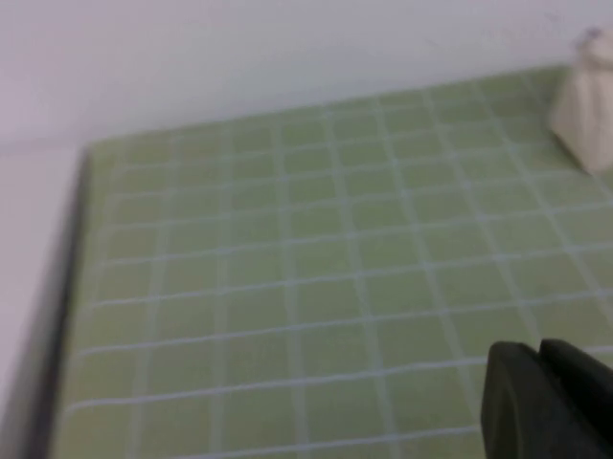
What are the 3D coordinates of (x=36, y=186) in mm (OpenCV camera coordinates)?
(-238, -50, 524)

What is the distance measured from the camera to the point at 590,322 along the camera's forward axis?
34.9cm

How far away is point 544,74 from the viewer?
55.6 centimetres

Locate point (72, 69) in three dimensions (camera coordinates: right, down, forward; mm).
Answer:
(-206, -155, 523)

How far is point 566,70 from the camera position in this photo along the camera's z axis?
559 mm

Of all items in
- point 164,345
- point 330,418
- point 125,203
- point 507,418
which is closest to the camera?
point 507,418

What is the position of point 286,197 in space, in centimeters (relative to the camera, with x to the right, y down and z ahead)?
(-1.3, -3.6, 46.7)

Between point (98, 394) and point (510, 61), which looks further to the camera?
point (510, 61)

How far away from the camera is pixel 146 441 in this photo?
326 mm

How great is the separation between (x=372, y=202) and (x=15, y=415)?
0.925 ft

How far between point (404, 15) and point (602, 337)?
32.0 cm

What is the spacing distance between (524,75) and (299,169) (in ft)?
0.807

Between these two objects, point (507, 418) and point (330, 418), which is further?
point (330, 418)

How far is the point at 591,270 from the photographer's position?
37.9 cm

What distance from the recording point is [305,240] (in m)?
0.428

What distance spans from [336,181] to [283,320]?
5.78 inches

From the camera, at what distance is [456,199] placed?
17.39 inches

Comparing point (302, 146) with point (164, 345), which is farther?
point (302, 146)

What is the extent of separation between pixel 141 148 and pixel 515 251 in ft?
1.119

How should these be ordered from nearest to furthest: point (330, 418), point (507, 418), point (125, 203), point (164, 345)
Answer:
point (507, 418) < point (330, 418) < point (164, 345) < point (125, 203)

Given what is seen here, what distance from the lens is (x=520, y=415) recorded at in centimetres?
8.3

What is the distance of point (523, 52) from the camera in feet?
1.819

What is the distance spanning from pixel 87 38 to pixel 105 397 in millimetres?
316
